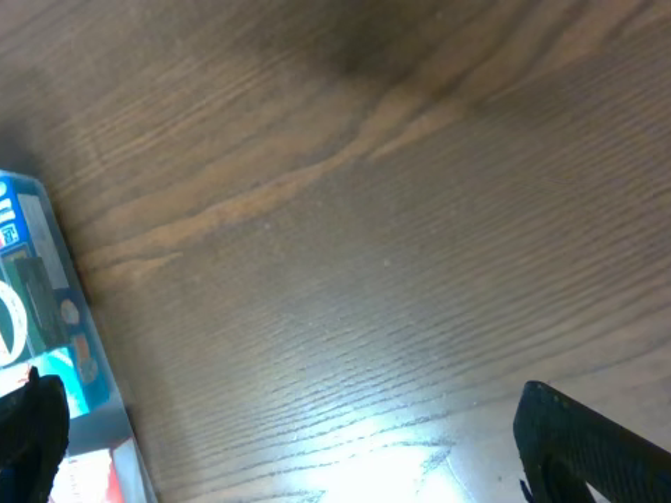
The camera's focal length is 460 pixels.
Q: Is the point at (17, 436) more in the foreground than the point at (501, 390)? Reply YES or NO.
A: YES.
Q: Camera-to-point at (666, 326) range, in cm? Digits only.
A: 26.6
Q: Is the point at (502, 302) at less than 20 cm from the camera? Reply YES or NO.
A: NO.
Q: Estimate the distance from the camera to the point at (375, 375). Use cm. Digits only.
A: 28.9
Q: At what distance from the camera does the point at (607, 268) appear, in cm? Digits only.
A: 26.9
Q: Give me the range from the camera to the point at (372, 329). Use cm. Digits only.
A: 28.8
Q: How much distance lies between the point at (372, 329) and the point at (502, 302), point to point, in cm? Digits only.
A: 7.8
